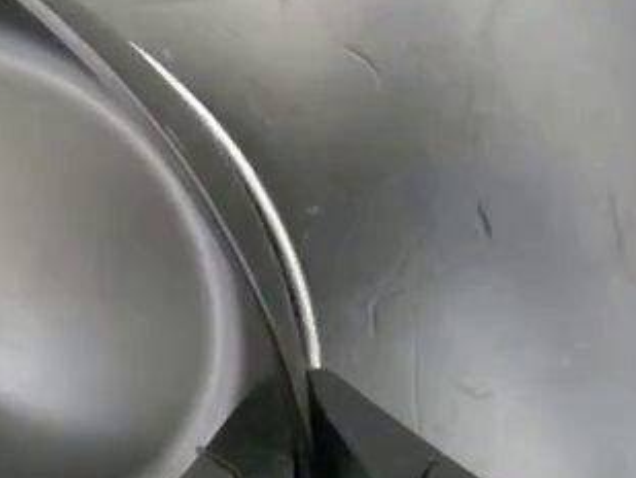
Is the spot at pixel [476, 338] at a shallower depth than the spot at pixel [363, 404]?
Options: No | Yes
No
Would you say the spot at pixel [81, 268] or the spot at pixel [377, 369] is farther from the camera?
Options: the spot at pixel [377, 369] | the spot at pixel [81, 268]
the spot at pixel [377, 369]
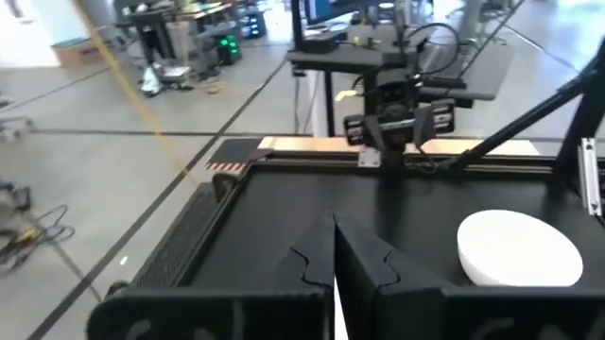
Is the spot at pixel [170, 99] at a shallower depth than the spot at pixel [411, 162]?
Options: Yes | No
No
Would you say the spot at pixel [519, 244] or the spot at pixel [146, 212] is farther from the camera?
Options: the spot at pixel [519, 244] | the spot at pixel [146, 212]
the spot at pixel [146, 212]
